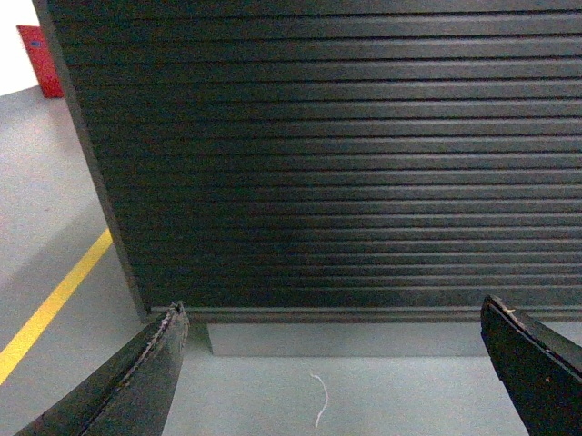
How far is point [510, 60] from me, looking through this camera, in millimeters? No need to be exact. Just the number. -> 408
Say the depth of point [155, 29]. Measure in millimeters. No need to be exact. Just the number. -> 401
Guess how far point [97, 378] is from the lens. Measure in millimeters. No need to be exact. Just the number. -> 72
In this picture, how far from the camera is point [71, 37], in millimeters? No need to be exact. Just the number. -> 406
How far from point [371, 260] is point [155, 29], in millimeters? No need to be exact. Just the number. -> 408
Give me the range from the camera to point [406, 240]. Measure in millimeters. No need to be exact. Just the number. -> 532
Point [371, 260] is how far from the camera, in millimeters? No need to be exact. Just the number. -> 551
